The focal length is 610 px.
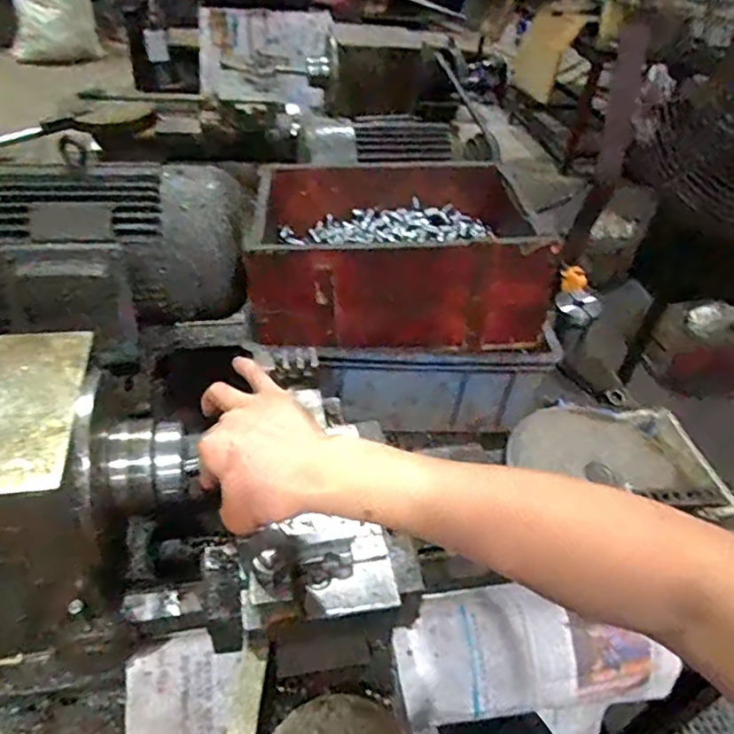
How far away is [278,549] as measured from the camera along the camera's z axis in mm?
446

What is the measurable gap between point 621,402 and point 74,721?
77.8cm

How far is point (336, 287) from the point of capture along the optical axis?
26.88 inches

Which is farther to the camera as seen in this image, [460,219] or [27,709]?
[460,219]

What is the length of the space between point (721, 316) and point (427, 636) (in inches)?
75.68

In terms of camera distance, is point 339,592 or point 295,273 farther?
point 295,273

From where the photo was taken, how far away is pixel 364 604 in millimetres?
439

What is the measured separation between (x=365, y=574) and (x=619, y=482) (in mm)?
309

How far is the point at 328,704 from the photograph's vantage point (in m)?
0.41

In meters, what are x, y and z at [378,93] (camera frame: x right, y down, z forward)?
(0.025, -0.575, 1.277)

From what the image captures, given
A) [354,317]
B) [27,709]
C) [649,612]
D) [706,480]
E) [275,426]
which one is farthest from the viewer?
[706,480]

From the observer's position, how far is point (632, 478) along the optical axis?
625 mm

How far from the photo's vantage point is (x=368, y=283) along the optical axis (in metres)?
0.69

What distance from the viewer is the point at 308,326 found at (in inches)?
28.48

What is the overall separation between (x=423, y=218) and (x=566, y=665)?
0.56 metres

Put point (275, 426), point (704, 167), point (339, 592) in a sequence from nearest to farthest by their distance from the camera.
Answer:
1. point (275, 426)
2. point (339, 592)
3. point (704, 167)

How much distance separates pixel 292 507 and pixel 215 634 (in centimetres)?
20.1

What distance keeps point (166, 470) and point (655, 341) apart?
6.714 feet

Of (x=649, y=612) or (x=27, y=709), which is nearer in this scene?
(x=649, y=612)

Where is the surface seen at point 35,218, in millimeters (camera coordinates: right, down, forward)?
(-365, -163, 669)

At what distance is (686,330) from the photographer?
82.19 inches

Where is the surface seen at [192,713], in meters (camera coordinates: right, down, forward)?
(-0.157, 0.313, 0.549)

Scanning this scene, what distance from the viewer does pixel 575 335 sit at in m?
0.95
